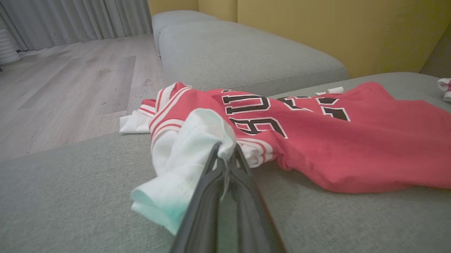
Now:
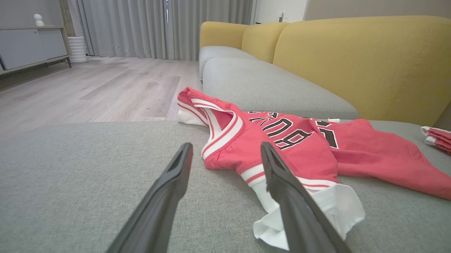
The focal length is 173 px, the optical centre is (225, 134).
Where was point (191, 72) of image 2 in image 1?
[148, 48]
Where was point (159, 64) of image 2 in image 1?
[108, 45]
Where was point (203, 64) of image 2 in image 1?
[157, 36]
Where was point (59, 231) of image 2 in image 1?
out of view
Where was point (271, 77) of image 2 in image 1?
[239, 40]
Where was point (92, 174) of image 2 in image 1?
out of view
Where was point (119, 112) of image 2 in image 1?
[69, 116]
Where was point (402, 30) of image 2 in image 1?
out of view
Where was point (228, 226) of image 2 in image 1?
out of view
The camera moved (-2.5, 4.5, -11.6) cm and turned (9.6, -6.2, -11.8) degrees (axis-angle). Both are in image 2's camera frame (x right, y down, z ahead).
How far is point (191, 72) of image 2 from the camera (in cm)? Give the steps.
In image 1: (148, 48)
Lens distortion: small
With the camera's turn undone = (148, 48) rotated by (-9.6, 6.2, 11.8) degrees = (188, 73)
Disparity in x = 188 - 191 = -3 px, too small to triangulate
Depth: about 236.9 cm
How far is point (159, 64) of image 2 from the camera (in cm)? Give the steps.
In image 1: (108, 45)
Lens distortion: small
With the camera's turn undone = (108, 45) rotated by (-9.6, 6.2, 11.8) degrees = (155, 66)
Disparity in x = 155 - 159 = -4 px, too small to triangulate
Depth: about 270.9 cm
